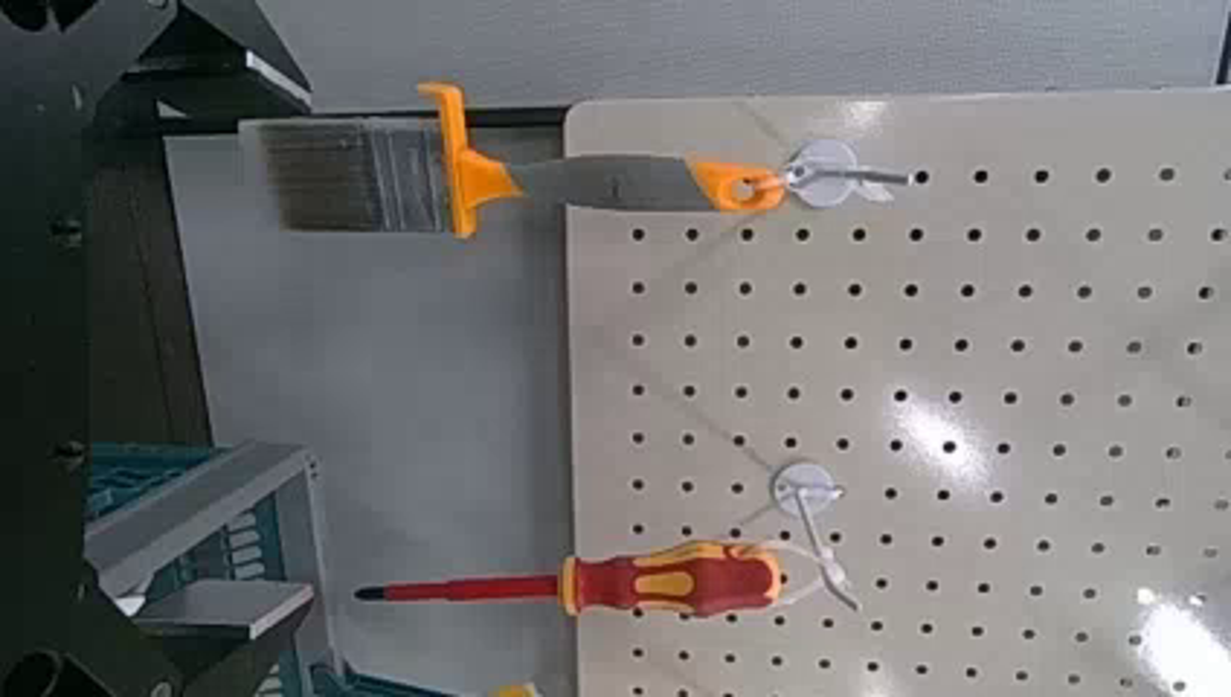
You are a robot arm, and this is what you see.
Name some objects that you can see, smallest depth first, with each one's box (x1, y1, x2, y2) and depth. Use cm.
1. red yellow screwdriver: [354, 543, 781, 619]; 28.4 cm
2. metal pegboard hook: [778, 139, 912, 209]; 30.8 cm
3. white pegboard: [566, 93, 1231, 697]; 33.4 cm
4. metal pegboard hook: [772, 462, 859, 613]; 35.6 cm

